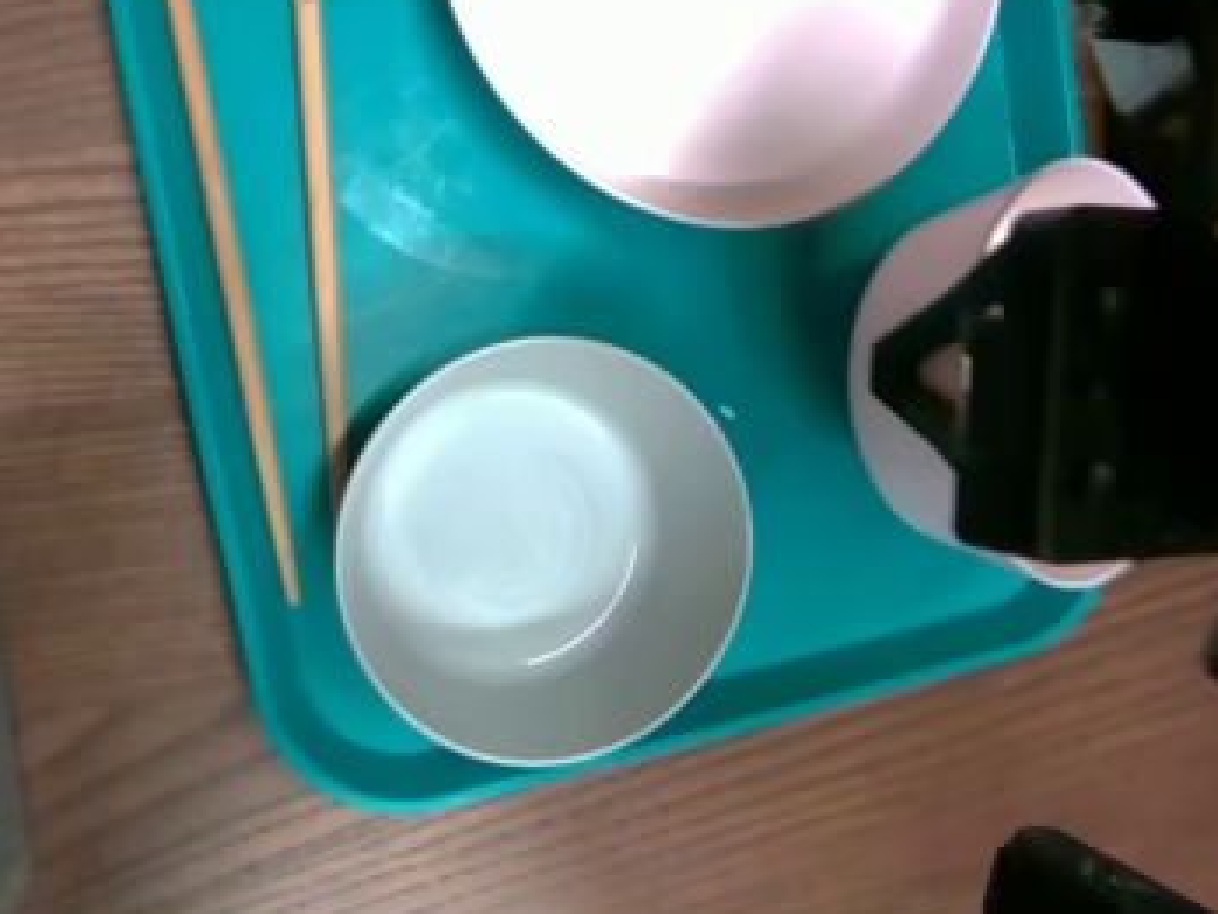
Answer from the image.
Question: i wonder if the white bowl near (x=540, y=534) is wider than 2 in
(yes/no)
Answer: Yes.

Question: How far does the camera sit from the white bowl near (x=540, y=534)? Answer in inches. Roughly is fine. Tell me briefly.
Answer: The distance between the lens and the white bowl near (x=540, y=534) is 14 in.

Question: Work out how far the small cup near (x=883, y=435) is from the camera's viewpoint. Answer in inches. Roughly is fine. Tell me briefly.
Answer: The camera is separated from the small cup near (x=883, y=435) by 12 in.

